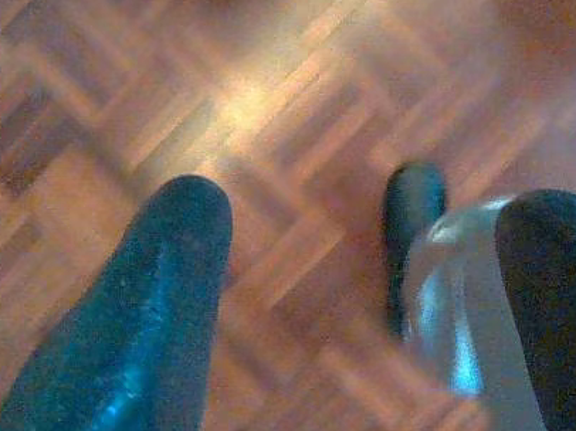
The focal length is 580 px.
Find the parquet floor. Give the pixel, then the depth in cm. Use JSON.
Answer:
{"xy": [292, 58], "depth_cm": 64.7}

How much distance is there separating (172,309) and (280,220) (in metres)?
0.60

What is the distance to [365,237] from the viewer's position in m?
0.66

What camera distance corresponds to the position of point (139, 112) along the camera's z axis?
2.201 ft

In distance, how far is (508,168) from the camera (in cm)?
63.2

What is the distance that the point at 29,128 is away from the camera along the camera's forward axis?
27.00 inches

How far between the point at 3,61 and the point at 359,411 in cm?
58.5

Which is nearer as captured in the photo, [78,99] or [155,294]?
[155,294]

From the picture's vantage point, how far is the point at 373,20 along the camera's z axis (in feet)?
2.08

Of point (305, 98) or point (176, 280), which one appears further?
point (305, 98)

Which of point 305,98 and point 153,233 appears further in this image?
point 305,98

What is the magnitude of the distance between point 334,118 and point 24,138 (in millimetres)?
365

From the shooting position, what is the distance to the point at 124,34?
66.5 cm

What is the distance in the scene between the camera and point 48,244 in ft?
2.29

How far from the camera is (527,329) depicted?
9.2 centimetres

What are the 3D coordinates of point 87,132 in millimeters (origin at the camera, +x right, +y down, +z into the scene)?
(-235, -98, 680)

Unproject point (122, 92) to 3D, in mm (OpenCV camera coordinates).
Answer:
(-192, -144, 671)
